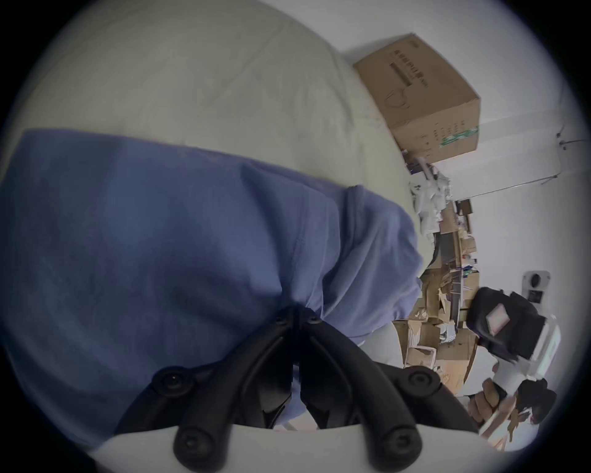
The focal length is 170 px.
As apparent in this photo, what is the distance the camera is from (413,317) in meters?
1.078

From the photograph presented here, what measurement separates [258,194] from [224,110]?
3.10 inches

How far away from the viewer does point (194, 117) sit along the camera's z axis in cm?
9.1

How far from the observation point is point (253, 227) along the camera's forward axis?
4.30 inches

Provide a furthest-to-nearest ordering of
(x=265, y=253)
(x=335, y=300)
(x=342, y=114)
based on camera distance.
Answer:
1. (x=342, y=114)
2. (x=335, y=300)
3. (x=265, y=253)

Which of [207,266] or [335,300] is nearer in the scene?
[207,266]

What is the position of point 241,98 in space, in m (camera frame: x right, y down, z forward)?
(-0.049, -0.124, 0.120)

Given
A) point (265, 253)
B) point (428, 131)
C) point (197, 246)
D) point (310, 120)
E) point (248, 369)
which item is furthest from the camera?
point (428, 131)

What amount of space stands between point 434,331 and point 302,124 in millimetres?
1678

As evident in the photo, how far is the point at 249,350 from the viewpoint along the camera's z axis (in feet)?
0.203

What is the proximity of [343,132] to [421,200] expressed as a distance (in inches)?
21.03

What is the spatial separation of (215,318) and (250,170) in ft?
0.324

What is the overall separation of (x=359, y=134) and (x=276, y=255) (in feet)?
0.983

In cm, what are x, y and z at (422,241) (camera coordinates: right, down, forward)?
(49.6, 1.5, 57.0)

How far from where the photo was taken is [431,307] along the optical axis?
970mm

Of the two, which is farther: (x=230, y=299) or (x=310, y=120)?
(x=310, y=120)

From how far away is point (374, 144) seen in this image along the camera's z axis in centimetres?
33.5

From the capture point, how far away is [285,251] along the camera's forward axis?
0.383 feet

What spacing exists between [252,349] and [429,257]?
89.3cm

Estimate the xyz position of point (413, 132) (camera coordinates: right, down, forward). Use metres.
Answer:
(0.549, -0.489, 0.600)

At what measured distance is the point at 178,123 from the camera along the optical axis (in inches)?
3.29

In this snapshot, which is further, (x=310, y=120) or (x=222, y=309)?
(x=310, y=120)

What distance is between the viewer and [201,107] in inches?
3.73
